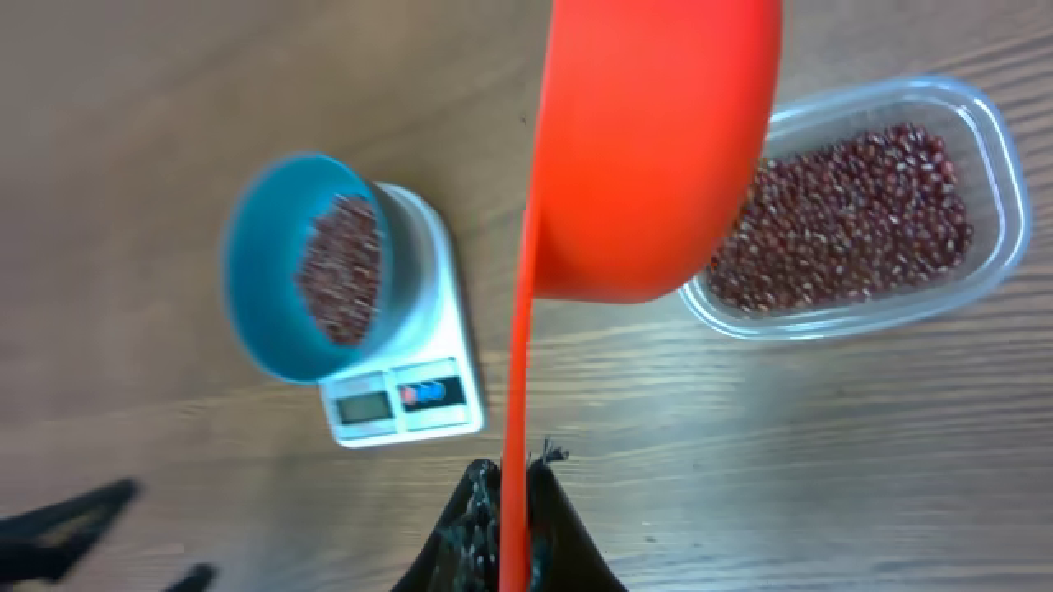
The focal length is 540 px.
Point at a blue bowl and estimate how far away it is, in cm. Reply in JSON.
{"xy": [293, 189], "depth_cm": 42.4}
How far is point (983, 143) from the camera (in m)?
0.251
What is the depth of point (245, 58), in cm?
57.4
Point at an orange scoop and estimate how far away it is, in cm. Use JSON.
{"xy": [660, 64], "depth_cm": 9.2}
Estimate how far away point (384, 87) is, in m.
0.490
